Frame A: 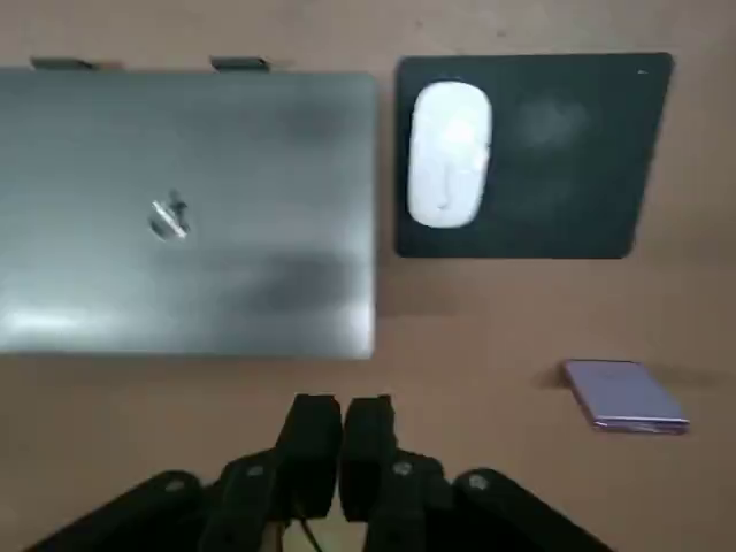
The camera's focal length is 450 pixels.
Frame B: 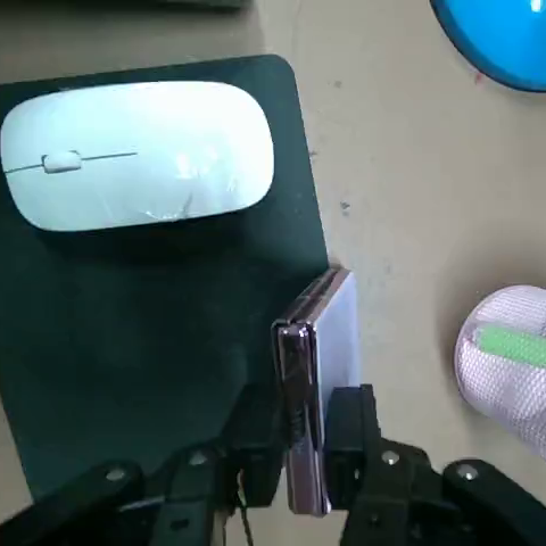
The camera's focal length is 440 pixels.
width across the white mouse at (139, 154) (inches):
2
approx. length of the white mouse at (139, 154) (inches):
4
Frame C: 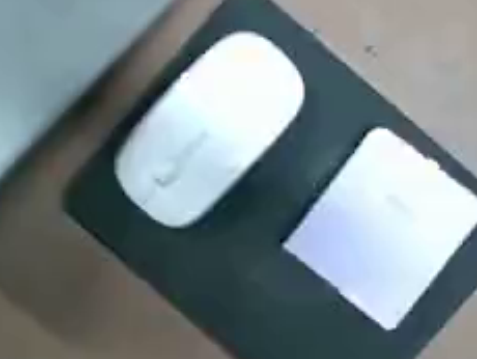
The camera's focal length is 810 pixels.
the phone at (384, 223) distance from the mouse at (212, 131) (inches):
4
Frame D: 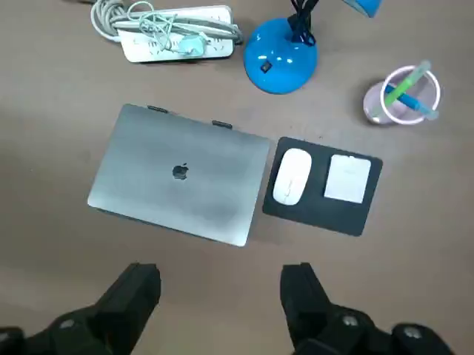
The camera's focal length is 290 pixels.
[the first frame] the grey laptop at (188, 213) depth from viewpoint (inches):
13
